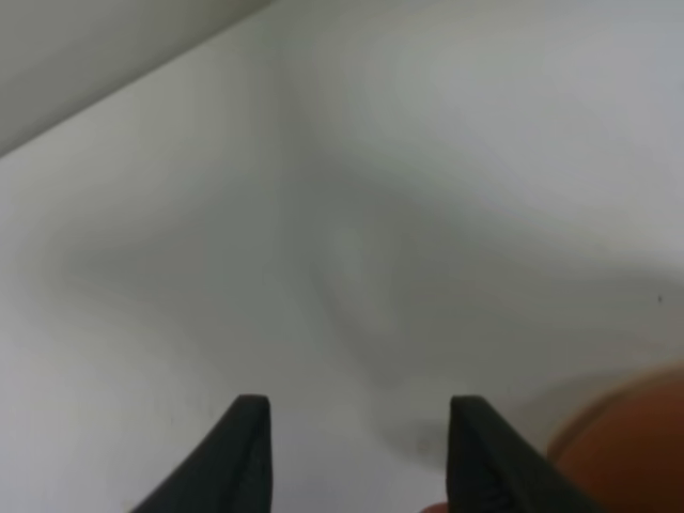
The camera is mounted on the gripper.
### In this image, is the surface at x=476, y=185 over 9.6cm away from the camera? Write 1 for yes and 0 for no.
1

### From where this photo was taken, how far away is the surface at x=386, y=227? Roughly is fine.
Close to 19cm.

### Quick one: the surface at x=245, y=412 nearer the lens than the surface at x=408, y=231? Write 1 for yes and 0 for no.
1

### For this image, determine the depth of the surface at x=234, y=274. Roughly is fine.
It's 19cm away.

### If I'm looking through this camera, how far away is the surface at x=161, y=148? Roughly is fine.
Depth: 20cm.

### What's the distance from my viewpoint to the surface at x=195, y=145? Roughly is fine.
20cm, roughly.

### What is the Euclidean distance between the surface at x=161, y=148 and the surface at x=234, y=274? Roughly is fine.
About 5cm apart.

